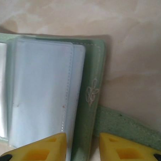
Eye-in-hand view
> how far do the fingers have to go forward to get to the small embossed sprig near [91, 94]
around 1.0 cm
> Find the gripper displacement, left-right and up-down in the camera view, that aligns it with the holder near [39, 89].
left by 3.2 cm, then up by 2.7 cm
> How much do I need to move up or down, in my own frame, to center the gripper on the small embossed sprig near [91, 94]?
up by 2.9 cm
> Give the horizontal offset in the image from the fingertips to the small embossed sprig near [91, 94].
right by 0.6 cm
> How far away along the pointing direction is the holder near [39, 89] from the gripper fingertips?
around 2.3 cm
